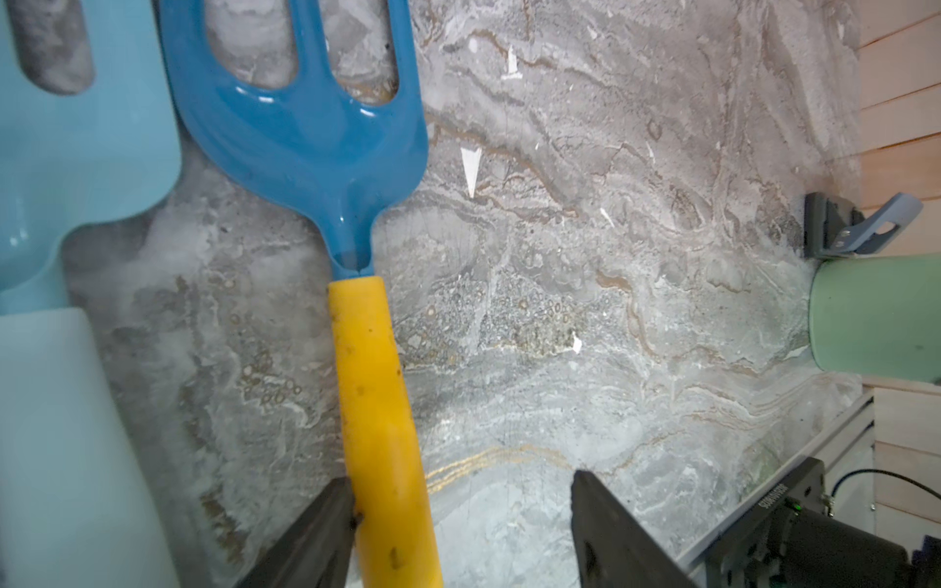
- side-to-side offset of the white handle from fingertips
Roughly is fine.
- Left: 0.09 m
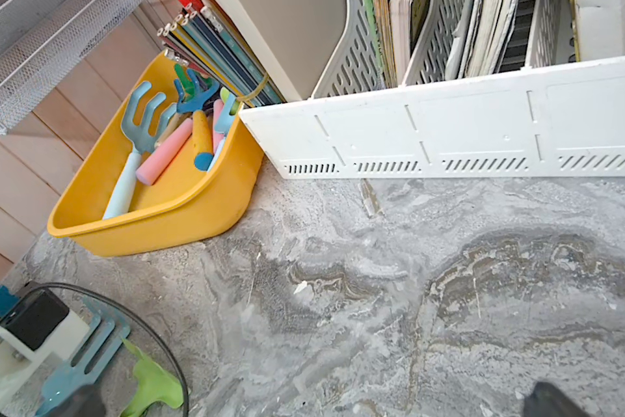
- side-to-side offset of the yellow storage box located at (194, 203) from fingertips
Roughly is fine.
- Left: 0.12 m
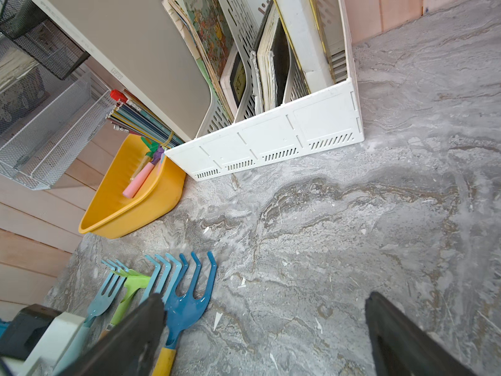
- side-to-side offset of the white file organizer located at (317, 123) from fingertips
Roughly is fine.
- Right: 0.07 m
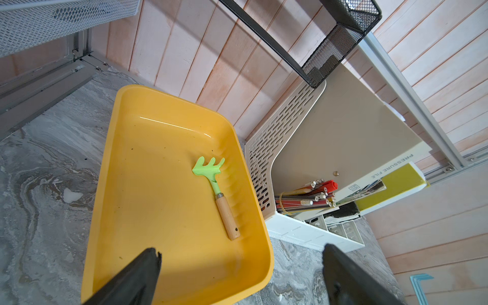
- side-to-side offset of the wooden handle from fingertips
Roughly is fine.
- Left: 0.03 m
